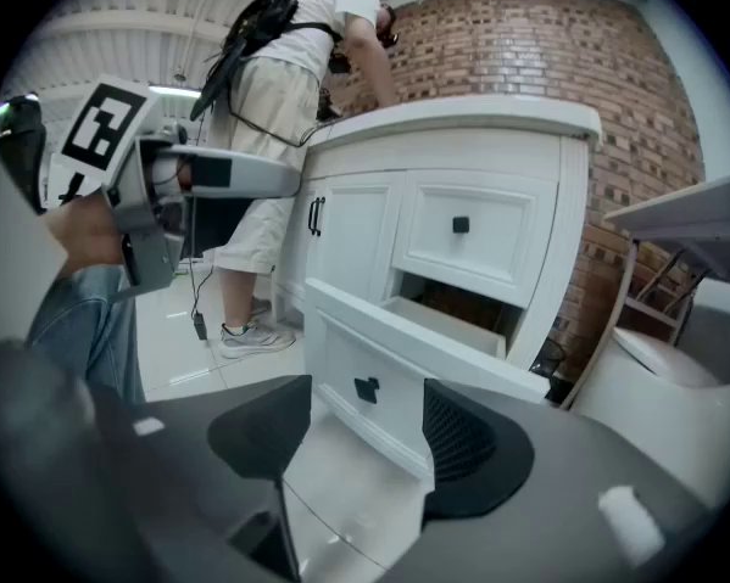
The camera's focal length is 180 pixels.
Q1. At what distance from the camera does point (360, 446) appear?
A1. around 404 mm

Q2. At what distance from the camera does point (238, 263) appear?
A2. around 450 mm

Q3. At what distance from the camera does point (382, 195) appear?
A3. around 402 mm

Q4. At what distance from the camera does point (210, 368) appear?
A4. around 514 mm

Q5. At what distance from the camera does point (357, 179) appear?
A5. around 436 mm

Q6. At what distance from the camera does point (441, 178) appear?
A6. around 305 mm

